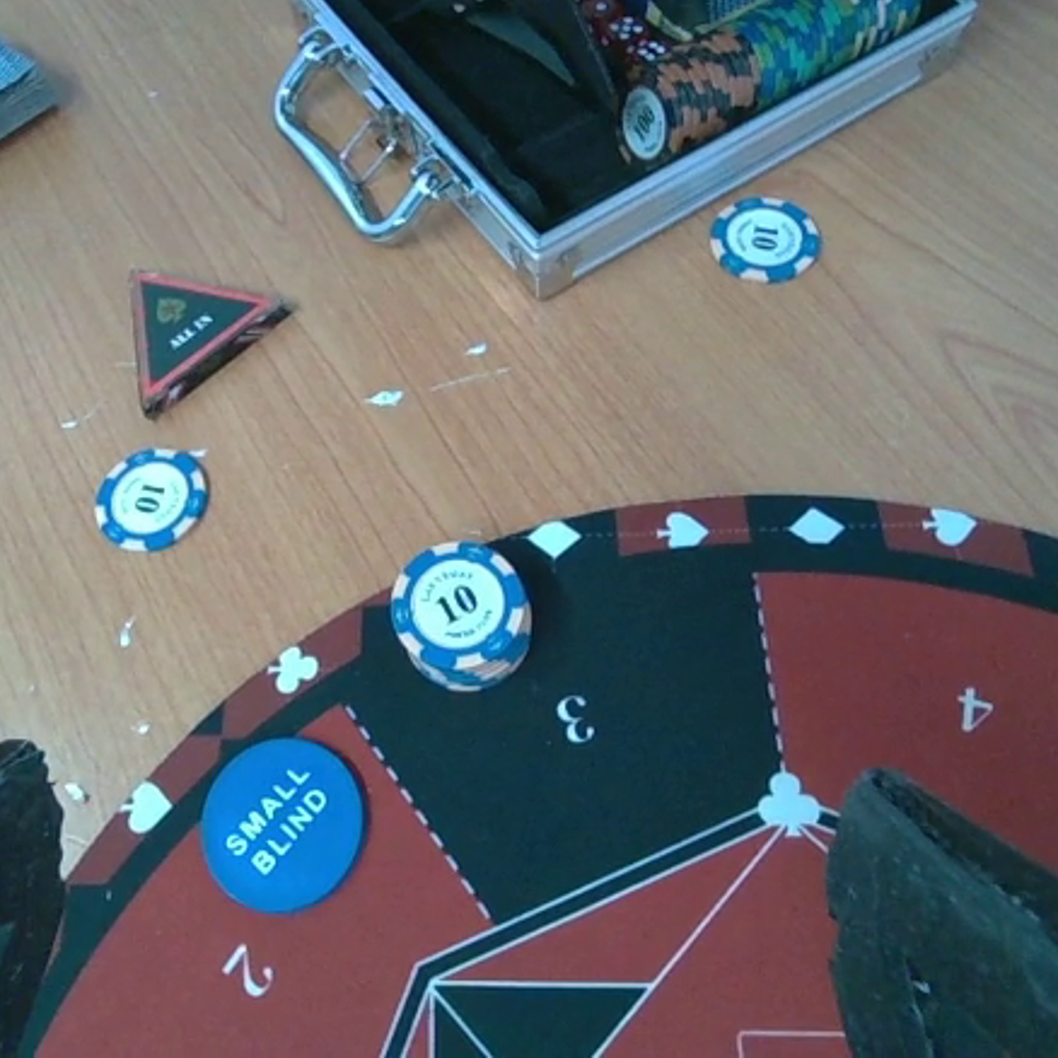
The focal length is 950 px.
[request] Scanning the photo from the right edge inward, does the handle located at (x=431, y=187) show up earlier than the chip located at (x=153, y=496)?
a: yes
b: no
[reply] a
[request] To slide the chip located at (x=153, y=496) toward the centre of the photo, which side of it should I push, right or left?
a: right
b: left
[reply] b
[request] If every pixel's x were replaced by width minus x, which side would the black triangular marker located at (x=194, y=327) land on, left or right?
a: right
b: left
[reply] a
[request] In the camera image, which way does the gripper travel when it goes straight from the handle located at (x=431, y=187) over to the black triangular marker located at (x=194, y=327): left or right?
a: right
b: left
[reply] b
